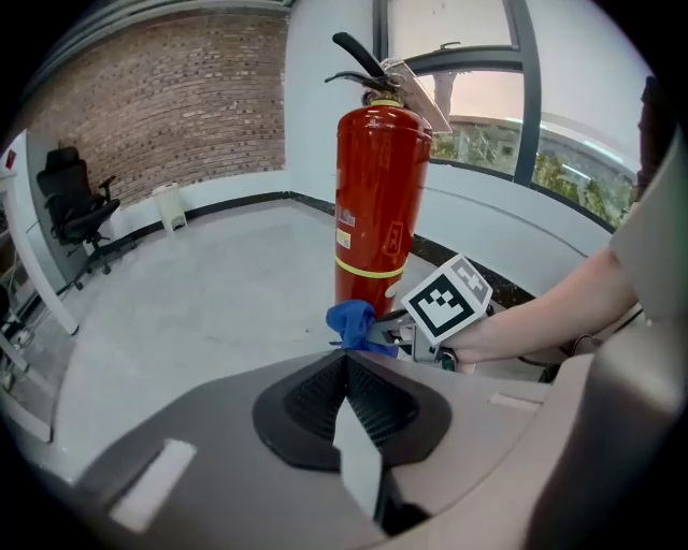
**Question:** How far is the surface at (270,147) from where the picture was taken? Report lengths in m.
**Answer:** 1.472 m

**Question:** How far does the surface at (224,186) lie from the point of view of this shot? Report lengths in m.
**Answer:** 1.389 m

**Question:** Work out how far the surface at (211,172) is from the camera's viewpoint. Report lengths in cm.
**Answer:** 125.3 cm

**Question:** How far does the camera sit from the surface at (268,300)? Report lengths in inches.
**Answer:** 17.6 in

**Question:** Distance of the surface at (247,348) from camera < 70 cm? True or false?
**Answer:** true

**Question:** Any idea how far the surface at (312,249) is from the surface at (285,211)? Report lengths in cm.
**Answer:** 81.6 cm

